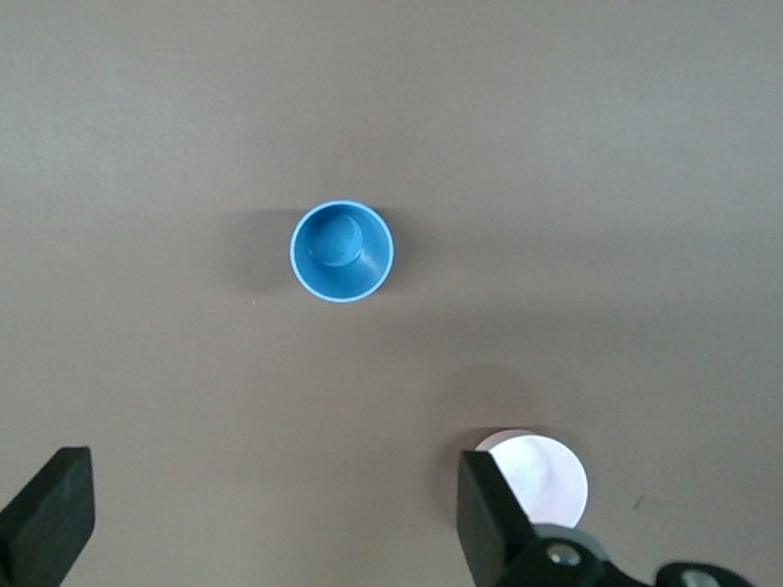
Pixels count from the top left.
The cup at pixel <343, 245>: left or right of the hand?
right

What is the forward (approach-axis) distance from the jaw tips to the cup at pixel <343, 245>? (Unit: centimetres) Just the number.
44.1

